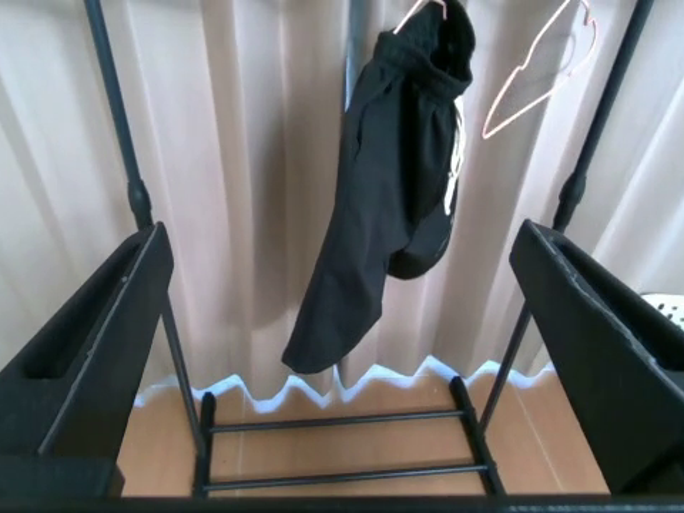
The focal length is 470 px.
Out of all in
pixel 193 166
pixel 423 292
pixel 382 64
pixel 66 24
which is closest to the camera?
pixel 382 64

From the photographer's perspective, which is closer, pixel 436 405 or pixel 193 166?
pixel 193 166

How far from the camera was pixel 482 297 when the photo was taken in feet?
4.127

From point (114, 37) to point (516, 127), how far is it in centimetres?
77.5

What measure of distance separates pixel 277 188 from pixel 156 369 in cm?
73.4

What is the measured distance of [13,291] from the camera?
42.72 inches

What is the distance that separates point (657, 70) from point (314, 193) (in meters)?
0.693

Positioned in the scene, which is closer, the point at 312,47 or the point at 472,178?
the point at 312,47

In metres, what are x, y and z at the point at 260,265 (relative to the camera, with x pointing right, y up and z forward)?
(-0.197, -0.022, 1.104)

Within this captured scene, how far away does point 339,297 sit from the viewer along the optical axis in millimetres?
668

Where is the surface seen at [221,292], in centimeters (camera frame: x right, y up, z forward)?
(-31.1, -9.3, 118.3)

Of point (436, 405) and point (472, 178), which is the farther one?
point (436, 405)

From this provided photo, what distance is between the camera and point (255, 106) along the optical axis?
2.852 ft

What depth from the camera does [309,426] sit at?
1.349 meters

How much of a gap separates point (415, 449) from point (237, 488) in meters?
0.492

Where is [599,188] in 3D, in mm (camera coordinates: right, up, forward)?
(569, 151, 1068)

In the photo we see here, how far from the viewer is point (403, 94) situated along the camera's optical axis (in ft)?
2.031

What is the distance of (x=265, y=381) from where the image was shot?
136.8 cm

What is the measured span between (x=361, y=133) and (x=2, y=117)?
691 millimetres

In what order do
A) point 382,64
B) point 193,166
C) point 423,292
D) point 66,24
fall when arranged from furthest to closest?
1. point 423,292
2. point 193,166
3. point 66,24
4. point 382,64

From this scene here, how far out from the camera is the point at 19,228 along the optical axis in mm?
967

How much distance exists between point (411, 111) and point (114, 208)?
670 mm

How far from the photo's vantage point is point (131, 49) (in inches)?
30.02
